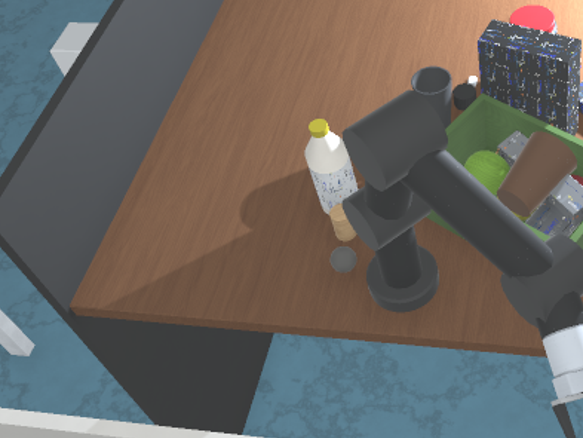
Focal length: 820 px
Question: Tell which is farther away: the spot at (x=549, y=279) or the bottle @ (x=330, y=165).
1: the bottle @ (x=330, y=165)
2: the spot at (x=549, y=279)
Answer: 1

Question: How far does the camera sit from the cup @ (x=435, y=83)?
1: 1.46 m
2: 3.13 m
Answer: 1

Question: Give me the depth of the ball @ (x=343, y=259).
1: 2.10 m
2: 0.82 m
3: 1.31 m
Answer: 3

Question: farther from camera: the spot at (x=574, y=355) or the spot at (x=502, y=199)?
1: the spot at (x=574, y=355)
2: the spot at (x=502, y=199)
Answer: 2

Question: What depth would a depth sensor at the camera report for the spot at (x=235, y=291)?
1: 1.38 m
2: 2.21 m
3: 3.56 m
Answer: 1

Question: the depth at the spot at (x=324, y=282)?
1: 0.33 m
2: 0.16 m
3: 0.67 m
4: 1.34 m
Answer: 4

Question: Can you tell if the spot at (x=511, y=92) is more than 0.7 m away from the camera?
1: Yes
2: No
Answer: 1

